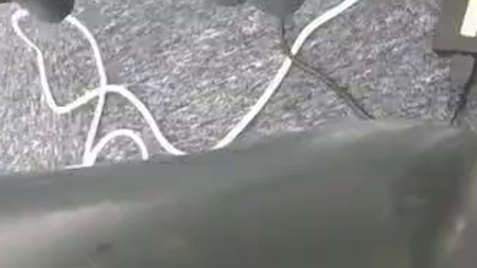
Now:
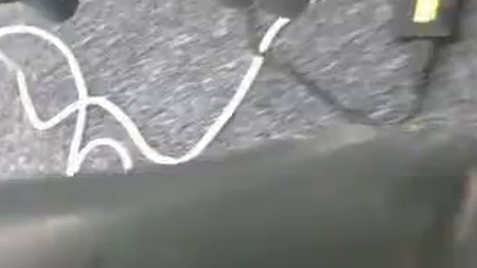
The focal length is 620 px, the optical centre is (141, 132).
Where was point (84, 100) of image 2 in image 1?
[103, 87]
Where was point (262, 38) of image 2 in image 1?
[295, 38]
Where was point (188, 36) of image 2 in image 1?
[216, 31]
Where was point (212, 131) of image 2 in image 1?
[235, 130]
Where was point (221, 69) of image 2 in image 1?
[248, 68]
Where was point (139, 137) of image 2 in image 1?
[157, 130]
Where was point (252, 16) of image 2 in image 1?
[281, 15]
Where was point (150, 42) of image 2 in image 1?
[175, 33]
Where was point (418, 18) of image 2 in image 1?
[462, 31]
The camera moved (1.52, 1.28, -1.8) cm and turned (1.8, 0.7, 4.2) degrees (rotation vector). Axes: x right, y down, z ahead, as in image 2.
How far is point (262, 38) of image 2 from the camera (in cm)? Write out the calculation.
Match in image 1: (295, 38)
Lens distortion: small
With the camera's turn undone = (295, 38) rotated by (-1.8, -0.7, -4.2) degrees = (280, 47)
Shift in x = 280 − 262 = 18 px
Pixels from centre = 280 − 141 = 139 px
Depth = (focal length × move right − pixels from centre × move ahead) / shift = (620 × 1.52 − 139 × (-1.8)) / 18 = (942.4 − (-250.2)) / 18 = 1192.6 / 18 = 66.3 cm
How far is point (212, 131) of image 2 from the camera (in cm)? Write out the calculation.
Match in image 1: (235, 130)
Lens distortion: small
With the camera's turn undone = (235, 130) rotated by (-1.8, -0.7, -4.2) degrees = (228, 143)
Shift in x = 228 − 212 = 16 px
Pixels from centre = 228 − 141 = 87 px
Depth = (focal length × move right − pixels from centre × move ahead) / shift = (620 × 1.52 − 87 × (-1.8)) / 16 = (942.4 − (-156.6)) / 16 = 1099 / 16 = 68.7 cm
